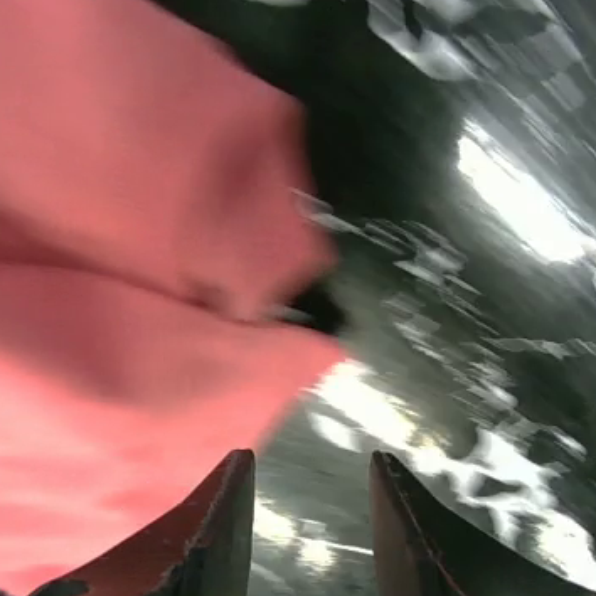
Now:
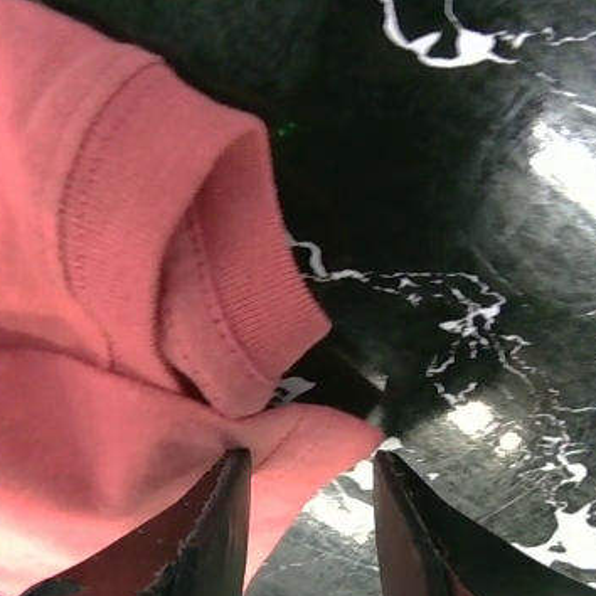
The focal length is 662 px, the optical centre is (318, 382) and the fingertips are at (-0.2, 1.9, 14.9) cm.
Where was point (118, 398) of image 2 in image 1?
[137, 303]
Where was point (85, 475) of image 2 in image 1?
[102, 369]
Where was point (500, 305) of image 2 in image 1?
[442, 250]
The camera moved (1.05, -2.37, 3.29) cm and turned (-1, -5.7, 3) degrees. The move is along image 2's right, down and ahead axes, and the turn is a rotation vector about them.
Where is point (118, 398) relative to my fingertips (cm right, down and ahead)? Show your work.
In image 1: (137, 303)
Lens distortion: small
Without the rotation = (137, 303) rotated by (1, 5.7, -3) degrees = (202, 301)
Shift in y = 301 - 398 = -97 px
Pixels from centre = 301 - 382 = -81 px
Depth = (focal length * move down - pixels from centre * move ahead) / shift = (662 * (-2.37) - (-81) * 3.29) / (-97) = (-1568.94 - (-266.49)) / (-97) = -1302.45 / (-97) = 13.4 cm
Right of the camera = (x - centre x) * depth / focal length = (118 - 318) * 13.4 / 662 = -4.0 cm
Down from the camera = (y - centre y) * depth / focal length = (398 - 382) * 13.4 / 662 = 0.3 cm
Offset = (right, down, depth) - fingertips = (-4.0, 0.3, 13.4) - (-0.2, 1.9, 14.9) = (-3.8, -1.6, -1.5) cm
Is that point where the fingertips would close? no
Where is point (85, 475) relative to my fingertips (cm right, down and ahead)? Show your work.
In image 1: (102, 369)
Lens distortion: small
Without the rotation = (102, 369) rotated by (1, 5.7, -3) degrees = (172, 367)
Shift in y = 367 - 475 = -108 px
Pixels from centre = 367 - 382 = -15 px
Depth = (focal length * move down - pixels from centre * move ahead) / shift = (662 * (-2.37) - (-15) * 3.29) / (-108) = (-1568.94 - (-49.35)) / (-108) = -1519.59 / (-108) = 14.1 cm
Right of the camera = (x - centre x) * depth / focal length = (85 - 318) * 14.1 / 662 = -5.0 cm
Down from the camera = (y - centre y) * depth / focal length = (475 - 382) * 14.1 / 662 = 2.0 cm
Offset = (right, down, depth) - fingertips = (-5.0, 2.0, 14.1) - (-0.2, 1.9, 14.9) = (-4.8, 0.1, -0.8) cm
Is that point where the fingertips would close? maybe
